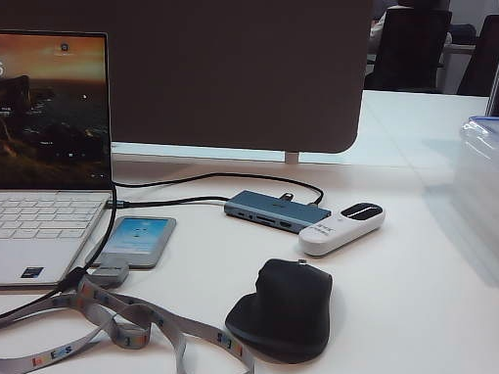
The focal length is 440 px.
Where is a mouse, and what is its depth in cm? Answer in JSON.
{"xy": [283, 308], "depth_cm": 33.3}
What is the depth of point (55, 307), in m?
0.367
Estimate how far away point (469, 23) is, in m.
3.974
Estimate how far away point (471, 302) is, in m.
0.409
